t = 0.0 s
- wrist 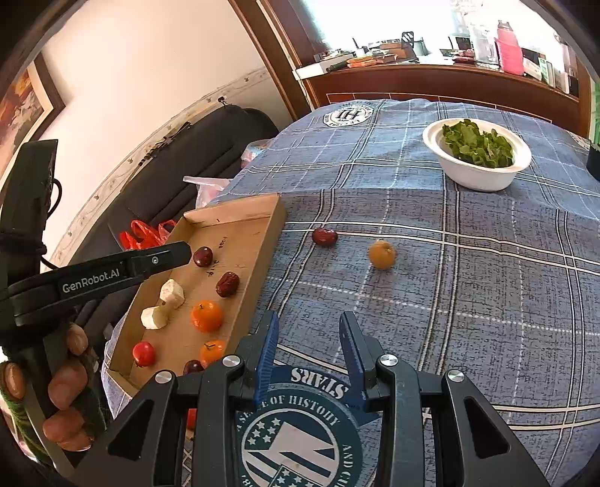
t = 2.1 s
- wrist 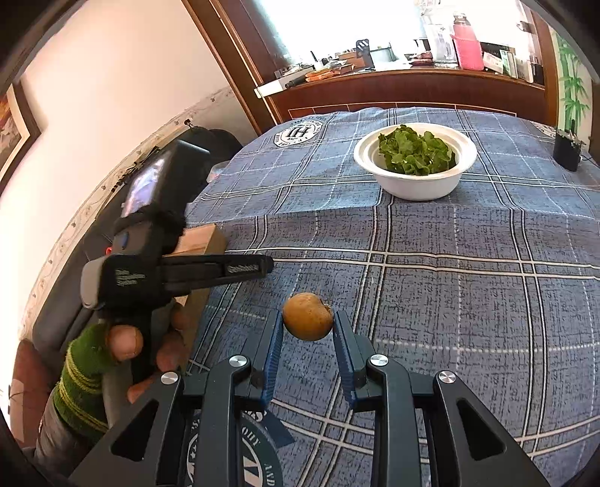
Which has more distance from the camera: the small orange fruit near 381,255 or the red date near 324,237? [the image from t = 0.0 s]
red date
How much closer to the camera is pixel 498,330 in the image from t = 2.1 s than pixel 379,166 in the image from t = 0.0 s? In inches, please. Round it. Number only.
7
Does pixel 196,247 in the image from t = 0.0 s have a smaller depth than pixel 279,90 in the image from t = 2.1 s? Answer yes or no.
Yes.
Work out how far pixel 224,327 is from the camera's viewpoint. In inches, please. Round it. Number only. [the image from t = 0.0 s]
9
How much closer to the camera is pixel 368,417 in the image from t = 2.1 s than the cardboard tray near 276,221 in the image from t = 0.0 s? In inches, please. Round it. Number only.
6
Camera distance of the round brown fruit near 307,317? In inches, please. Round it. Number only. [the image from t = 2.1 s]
4
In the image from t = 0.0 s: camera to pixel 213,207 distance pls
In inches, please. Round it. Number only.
13
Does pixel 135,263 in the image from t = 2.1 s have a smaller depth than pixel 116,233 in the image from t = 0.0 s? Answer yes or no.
Yes.
